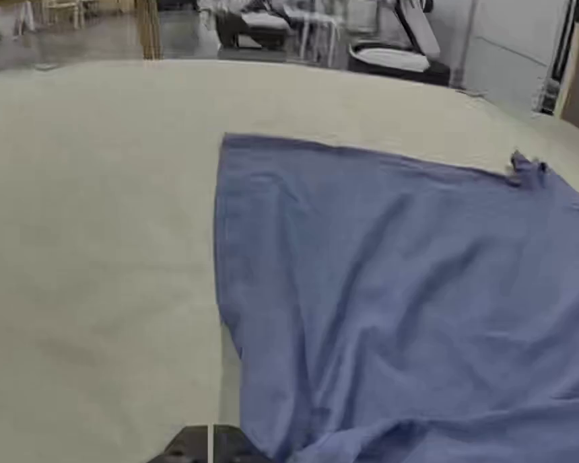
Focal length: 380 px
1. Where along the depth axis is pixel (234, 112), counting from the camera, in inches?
24in or so.
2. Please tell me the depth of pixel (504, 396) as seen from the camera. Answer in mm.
Approximately 235mm.
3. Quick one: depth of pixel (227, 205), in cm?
38cm or so.
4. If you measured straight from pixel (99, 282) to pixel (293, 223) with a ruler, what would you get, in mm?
The distance is about 183mm.
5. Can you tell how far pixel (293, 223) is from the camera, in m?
Looks like 0.36m.
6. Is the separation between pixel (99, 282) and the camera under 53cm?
Yep.
